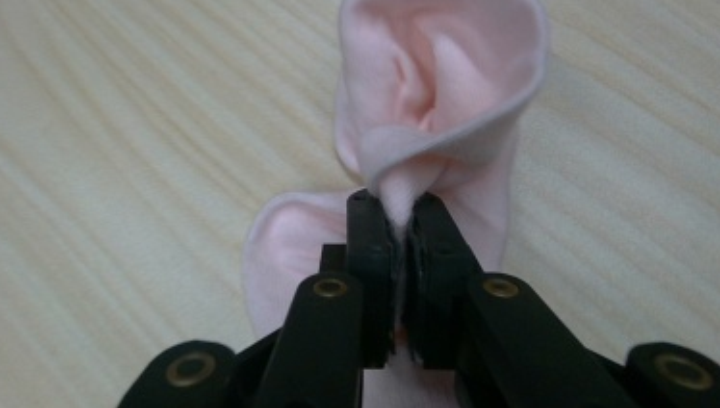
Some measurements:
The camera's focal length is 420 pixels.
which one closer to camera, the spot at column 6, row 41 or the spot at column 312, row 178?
the spot at column 312, row 178
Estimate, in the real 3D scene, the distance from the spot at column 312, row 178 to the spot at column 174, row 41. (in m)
0.068 metres
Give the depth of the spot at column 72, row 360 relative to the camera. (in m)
0.123 metres
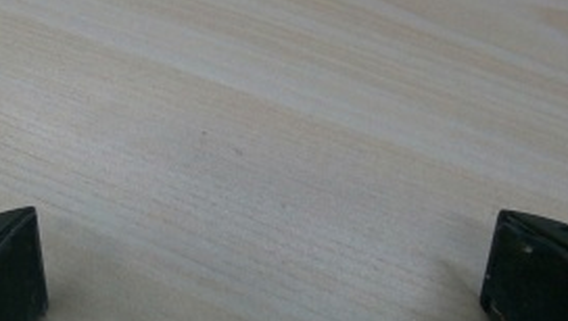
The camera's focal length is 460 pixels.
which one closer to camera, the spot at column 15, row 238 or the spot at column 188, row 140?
the spot at column 15, row 238
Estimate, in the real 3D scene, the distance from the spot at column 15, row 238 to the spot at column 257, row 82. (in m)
0.078 metres
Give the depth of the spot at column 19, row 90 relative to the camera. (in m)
0.118 metres
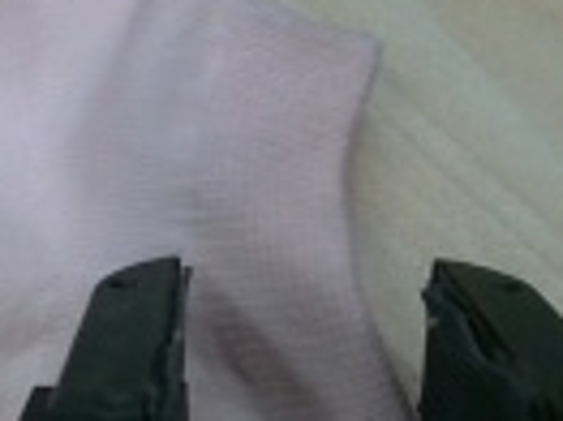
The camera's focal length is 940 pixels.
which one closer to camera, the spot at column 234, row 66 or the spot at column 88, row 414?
the spot at column 88, row 414
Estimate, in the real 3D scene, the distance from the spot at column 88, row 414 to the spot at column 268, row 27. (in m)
0.054 metres
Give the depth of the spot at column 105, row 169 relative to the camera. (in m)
0.101 metres
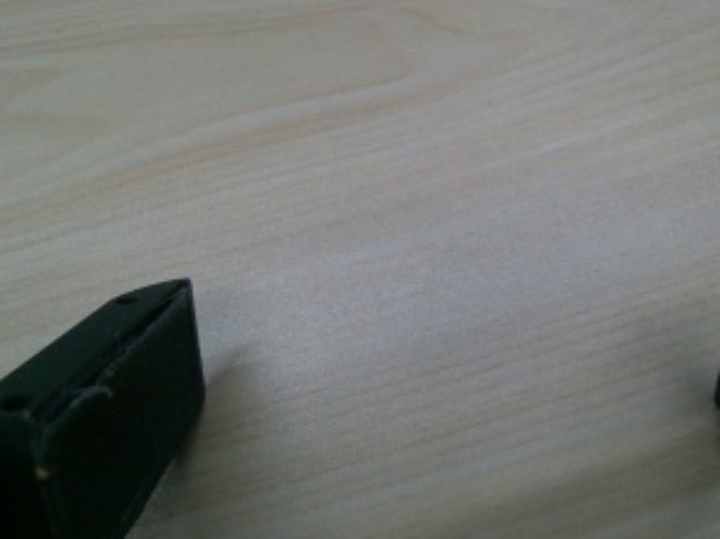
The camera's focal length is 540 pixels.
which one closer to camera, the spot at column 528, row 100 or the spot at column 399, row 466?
the spot at column 399, row 466
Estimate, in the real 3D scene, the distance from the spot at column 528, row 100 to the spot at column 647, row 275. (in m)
0.051 metres
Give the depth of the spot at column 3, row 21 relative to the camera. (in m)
0.155 metres
